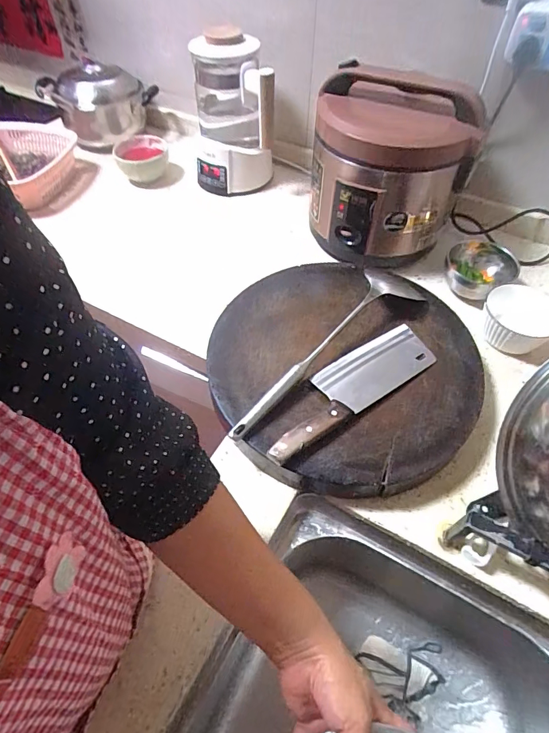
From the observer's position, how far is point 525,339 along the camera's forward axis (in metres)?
0.639

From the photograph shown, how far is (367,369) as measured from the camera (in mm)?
583

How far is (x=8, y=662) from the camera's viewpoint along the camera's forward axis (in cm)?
21.0

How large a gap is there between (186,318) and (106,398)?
3.062 ft

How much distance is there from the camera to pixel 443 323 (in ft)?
2.077

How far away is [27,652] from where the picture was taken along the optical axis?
0.220m

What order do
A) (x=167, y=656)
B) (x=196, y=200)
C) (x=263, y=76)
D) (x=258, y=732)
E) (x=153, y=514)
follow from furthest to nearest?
(x=196, y=200), (x=263, y=76), (x=258, y=732), (x=167, y=656), (x=153, y=514)

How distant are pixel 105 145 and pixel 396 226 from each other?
26.76 inches

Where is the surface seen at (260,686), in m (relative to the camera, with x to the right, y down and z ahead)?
(-0.020, 0.451, 0.594)

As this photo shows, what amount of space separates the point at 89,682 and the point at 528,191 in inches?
39.29

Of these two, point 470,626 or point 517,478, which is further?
point 470,626

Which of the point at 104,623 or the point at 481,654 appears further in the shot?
the point at 481,654

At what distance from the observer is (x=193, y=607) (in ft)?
1.473

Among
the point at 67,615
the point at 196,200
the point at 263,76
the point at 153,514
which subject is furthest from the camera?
the point at 196,200

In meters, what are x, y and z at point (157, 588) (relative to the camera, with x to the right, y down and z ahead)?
(-0.127, 0.240, 0.457)

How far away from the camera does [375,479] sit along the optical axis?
1.613ft

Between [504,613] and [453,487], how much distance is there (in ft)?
0.476

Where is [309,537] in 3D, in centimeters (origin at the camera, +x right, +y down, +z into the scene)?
(4.5, 21.9, 54.0)

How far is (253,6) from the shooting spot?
2.477ft

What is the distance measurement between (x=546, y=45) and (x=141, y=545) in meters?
0.899

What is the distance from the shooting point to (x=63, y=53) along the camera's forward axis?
103.7cm

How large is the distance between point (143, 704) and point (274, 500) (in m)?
0.238

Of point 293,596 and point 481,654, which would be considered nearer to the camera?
point 293,596
